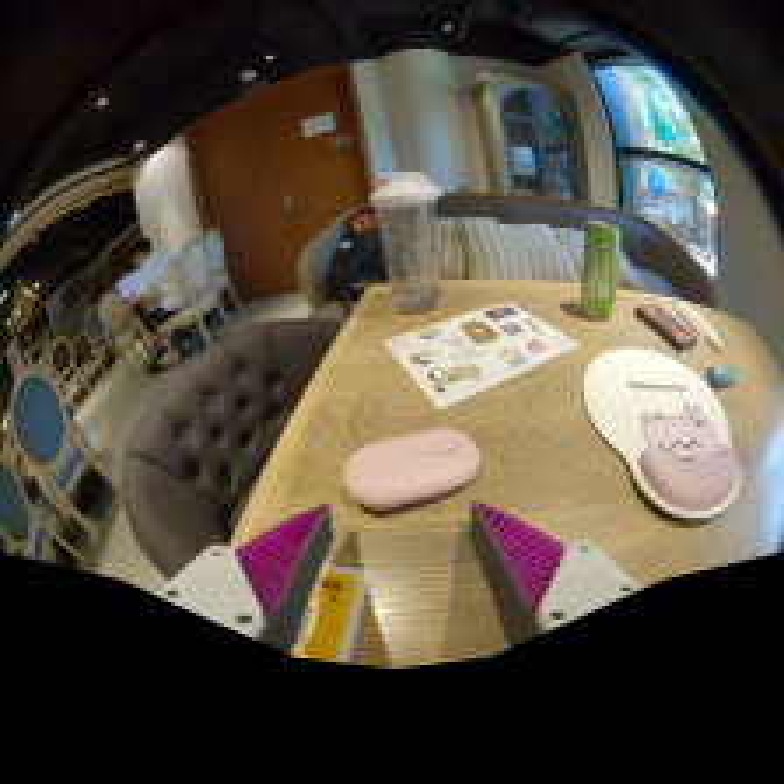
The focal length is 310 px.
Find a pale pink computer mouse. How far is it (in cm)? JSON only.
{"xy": [397, 470], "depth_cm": 22.2}
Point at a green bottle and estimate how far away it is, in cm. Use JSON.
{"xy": [603, 239], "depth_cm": 30.2}
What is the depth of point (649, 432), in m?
0.21
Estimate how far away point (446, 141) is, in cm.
205.0
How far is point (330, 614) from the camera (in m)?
0.16
